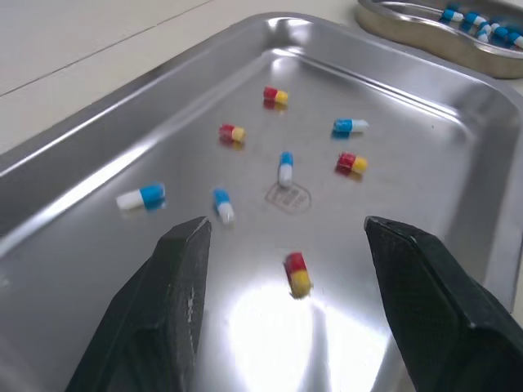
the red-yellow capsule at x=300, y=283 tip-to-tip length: 1.9 centimetres
